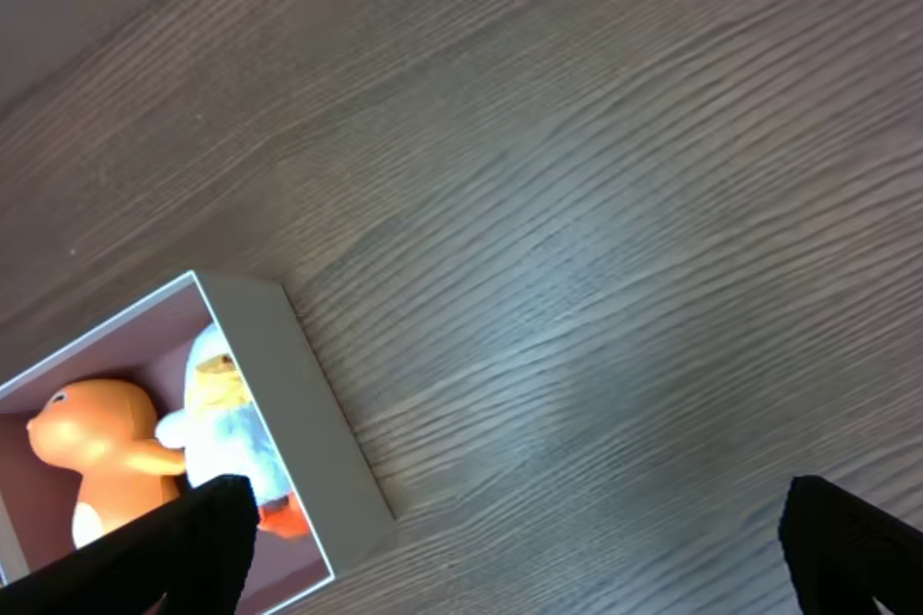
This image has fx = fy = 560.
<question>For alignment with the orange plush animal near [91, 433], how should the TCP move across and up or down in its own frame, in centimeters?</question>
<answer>left: 27.5, down: 15.4</answer>
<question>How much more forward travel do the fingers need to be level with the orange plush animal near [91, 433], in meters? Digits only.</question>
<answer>0.218</answer>
